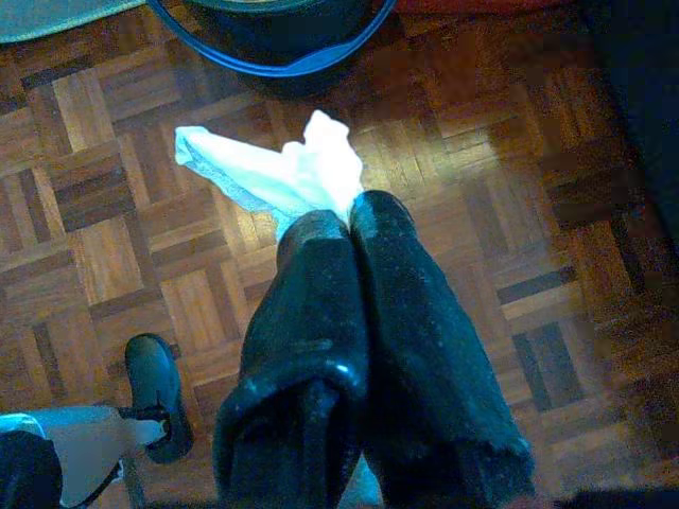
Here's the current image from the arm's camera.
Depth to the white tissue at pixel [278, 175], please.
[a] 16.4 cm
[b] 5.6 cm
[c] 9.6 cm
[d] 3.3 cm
c
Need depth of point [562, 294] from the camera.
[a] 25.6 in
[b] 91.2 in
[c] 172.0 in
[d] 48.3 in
a
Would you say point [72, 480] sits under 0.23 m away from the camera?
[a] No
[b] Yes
a
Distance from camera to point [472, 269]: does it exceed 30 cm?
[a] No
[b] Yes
b
